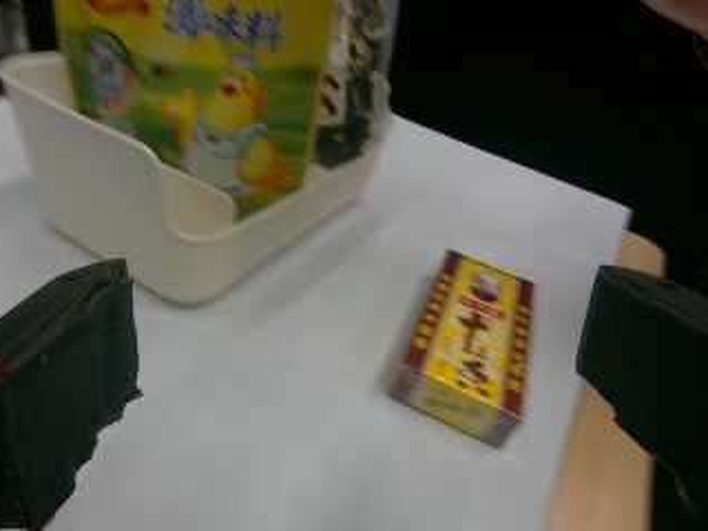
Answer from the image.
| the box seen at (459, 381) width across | 6 centimeters |
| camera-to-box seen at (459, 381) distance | 22 centimeters |
